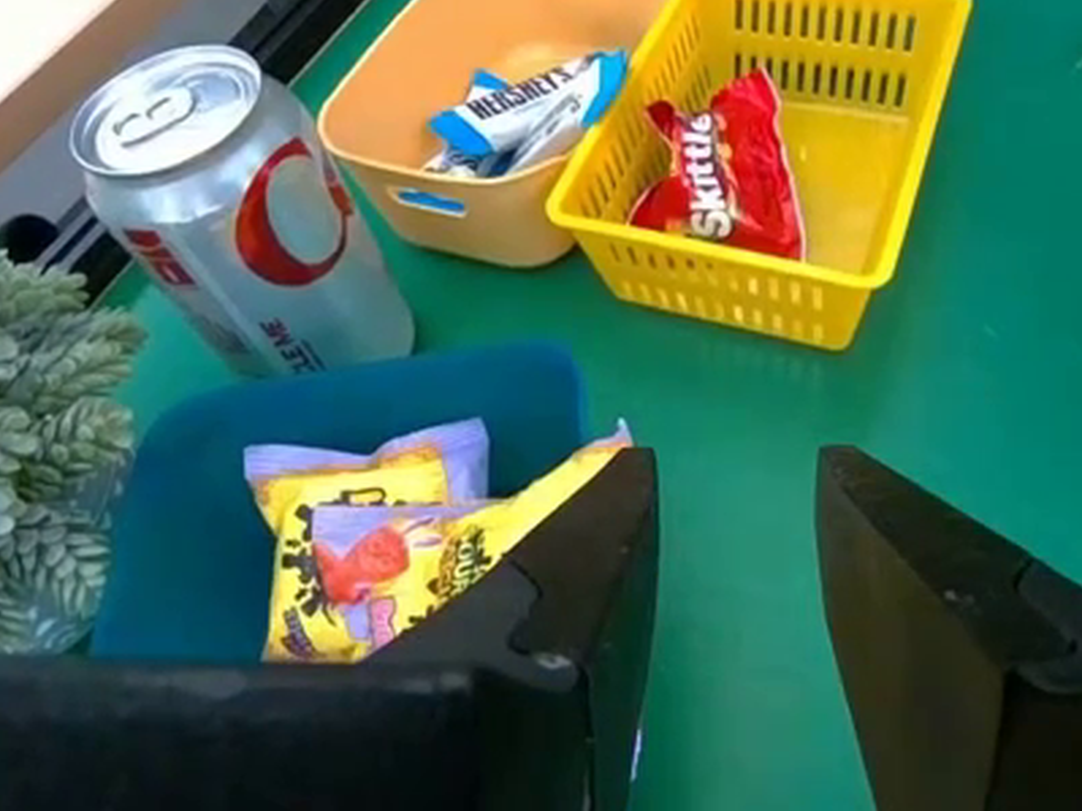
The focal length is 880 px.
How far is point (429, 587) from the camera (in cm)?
23.8
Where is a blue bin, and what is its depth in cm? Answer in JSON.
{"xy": [191, 573], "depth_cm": 24.5}
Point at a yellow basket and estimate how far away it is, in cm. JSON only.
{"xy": [852, 39], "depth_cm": 35.7}
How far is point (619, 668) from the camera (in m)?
0.07
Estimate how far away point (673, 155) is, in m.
0.32
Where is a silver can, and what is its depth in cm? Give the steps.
Location: (215, 183)
Opposite edges: (150, 272), (337, 173)
Apparent span = √((337 - 150)² + (272 - 173)²) = 212 px
Actual span ≈ 5.9 cm
Depth = focal length × actual span / apparent span = 880 × 5.9 / 212 = 24.5 cm
